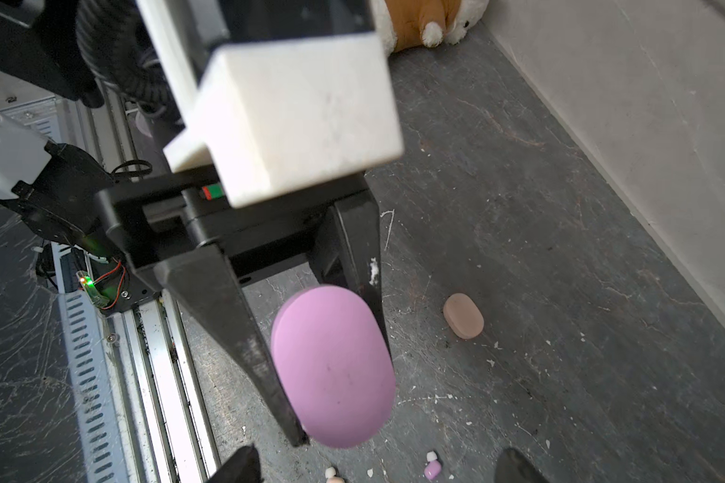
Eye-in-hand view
the peach case width across: 0.05 m
the peach case depth: 0.42 m
